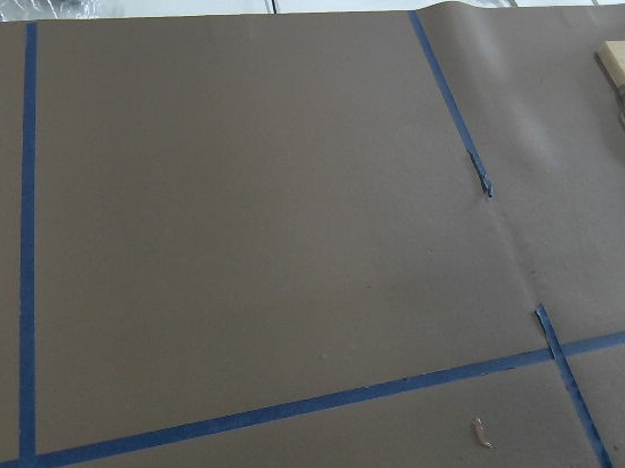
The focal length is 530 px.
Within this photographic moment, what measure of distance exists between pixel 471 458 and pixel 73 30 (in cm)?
51.4

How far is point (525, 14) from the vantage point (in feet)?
2.071

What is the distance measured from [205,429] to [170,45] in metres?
0.361

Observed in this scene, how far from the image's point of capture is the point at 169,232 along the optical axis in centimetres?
43.2

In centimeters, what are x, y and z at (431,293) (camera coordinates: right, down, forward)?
(10.0, 5.0, 44.8)

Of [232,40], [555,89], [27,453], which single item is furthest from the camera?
[555,89]

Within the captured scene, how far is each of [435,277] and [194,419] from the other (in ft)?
0.736

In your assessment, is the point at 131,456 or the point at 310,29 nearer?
the point at 131,456

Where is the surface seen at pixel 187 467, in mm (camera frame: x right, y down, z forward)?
(-84, 157, 359)

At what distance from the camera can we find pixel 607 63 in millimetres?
609

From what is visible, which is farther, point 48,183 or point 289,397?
point 48,183

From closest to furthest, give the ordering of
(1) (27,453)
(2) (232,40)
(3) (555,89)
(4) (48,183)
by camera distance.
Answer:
1. (1) (27,453)
2. (4) (48,183)
3. (2) (232,40)
4. (3) (555,89)

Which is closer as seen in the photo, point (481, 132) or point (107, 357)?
point (107, 357)

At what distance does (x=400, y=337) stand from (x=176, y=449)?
186 millimetres

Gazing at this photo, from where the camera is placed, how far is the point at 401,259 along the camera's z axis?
45.8cm

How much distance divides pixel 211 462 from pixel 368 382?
0.126 metres

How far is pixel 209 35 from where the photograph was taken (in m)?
0.533

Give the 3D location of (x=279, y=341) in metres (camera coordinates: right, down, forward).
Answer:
(-0.025, 0.083, 0.408)

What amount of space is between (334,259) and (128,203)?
0.177m

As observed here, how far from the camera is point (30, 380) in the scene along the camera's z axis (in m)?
0.365

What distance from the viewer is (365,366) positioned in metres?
0.411

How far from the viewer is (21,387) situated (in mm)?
363

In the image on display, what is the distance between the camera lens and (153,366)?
1.260 ft
